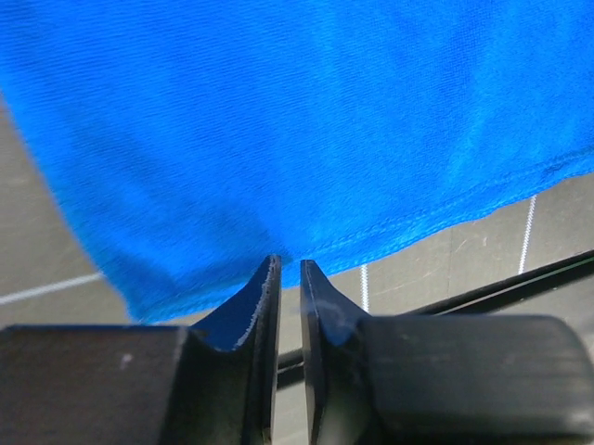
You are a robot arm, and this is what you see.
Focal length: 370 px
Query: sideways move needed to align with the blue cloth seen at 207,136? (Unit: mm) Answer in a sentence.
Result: Measured sideways from the fingers, the position of the blue cloth seen at 207,136 is 29 mm left.
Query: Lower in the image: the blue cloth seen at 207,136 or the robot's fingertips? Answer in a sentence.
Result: The robot's fingertips are lower in the image.
